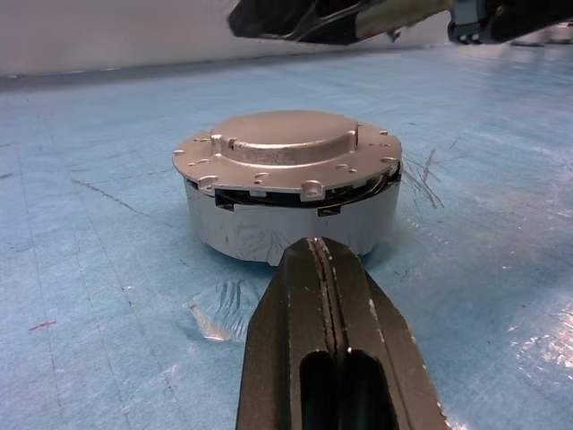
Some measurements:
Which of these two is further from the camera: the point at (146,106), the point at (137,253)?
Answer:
point at (146,106)
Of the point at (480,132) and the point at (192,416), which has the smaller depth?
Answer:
point at (192,416)
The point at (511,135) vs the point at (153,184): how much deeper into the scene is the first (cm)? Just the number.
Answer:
7.8
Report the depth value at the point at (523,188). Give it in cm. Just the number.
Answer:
21.2
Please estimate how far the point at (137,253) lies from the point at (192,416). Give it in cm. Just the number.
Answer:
8.5
